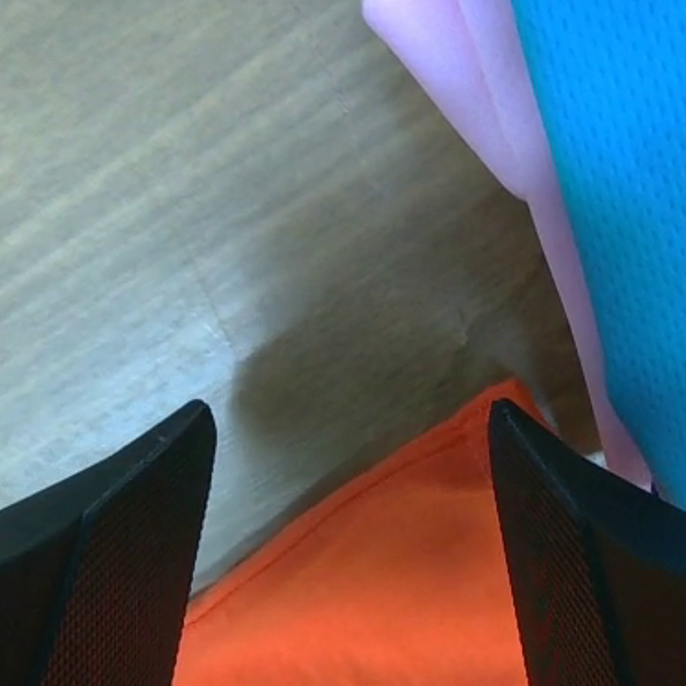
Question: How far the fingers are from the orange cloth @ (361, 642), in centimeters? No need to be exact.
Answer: About 6 cm straight-line.

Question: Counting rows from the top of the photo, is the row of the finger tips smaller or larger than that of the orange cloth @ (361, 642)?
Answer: The row number is smaller for the finger tips.

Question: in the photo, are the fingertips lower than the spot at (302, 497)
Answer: No.

